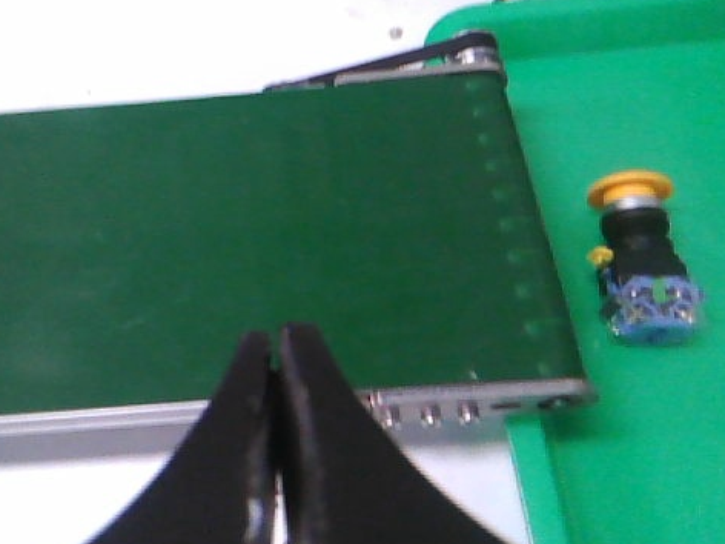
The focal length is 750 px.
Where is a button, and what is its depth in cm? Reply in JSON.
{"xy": [639, 255], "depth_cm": 30.6}
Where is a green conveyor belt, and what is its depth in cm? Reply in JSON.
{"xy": [135, 246], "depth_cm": 29.1}
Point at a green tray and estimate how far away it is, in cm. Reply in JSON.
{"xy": [644, 443], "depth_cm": 29.7}
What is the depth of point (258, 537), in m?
0.065
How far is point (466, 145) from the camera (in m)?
0.300
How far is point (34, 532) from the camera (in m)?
0.314
